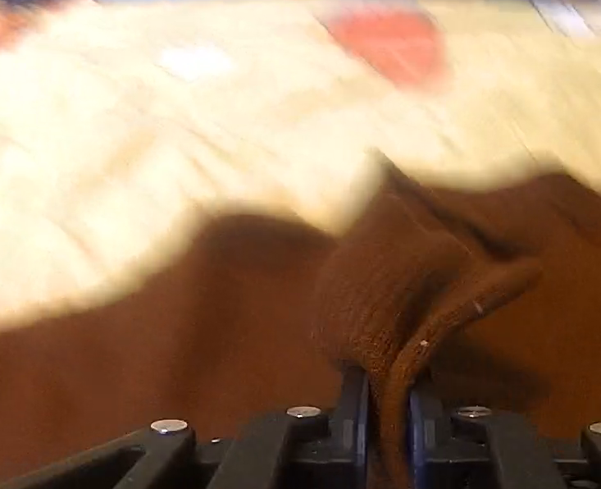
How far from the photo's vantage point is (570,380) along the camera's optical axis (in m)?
0.187

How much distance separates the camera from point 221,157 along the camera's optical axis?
0.319 meters

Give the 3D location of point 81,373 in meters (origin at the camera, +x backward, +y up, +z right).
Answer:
(-0.209, -0.046, -0.080)

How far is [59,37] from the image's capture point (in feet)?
1.719

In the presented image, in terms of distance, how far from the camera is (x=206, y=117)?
35.4cm

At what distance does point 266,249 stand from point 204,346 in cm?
5.0

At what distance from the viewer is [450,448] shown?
94mm

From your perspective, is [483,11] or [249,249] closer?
[249,249]

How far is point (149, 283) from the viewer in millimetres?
229

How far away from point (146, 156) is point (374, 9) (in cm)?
26.4

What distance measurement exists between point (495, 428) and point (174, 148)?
27.1 cm

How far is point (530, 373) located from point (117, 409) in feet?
0.453

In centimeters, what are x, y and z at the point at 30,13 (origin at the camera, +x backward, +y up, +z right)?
(-62.1, 25.9, -31.8)

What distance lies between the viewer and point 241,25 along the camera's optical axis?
481 millimetres

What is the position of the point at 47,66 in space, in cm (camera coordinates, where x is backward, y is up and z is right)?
(-46.3, 14.4, -21.3)

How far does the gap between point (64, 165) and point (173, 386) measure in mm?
188

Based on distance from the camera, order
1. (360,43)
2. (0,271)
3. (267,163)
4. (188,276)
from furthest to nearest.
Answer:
(360,43), (267,163), (0,271), (188,276)

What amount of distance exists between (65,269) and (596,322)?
221 millimetres

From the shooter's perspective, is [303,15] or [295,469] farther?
[303,15]

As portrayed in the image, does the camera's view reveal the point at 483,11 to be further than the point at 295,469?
Yes

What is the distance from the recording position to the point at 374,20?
0.464 meters

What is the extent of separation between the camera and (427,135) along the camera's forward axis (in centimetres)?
31.8

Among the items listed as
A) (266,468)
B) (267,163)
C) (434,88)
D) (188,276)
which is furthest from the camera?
(434,88)
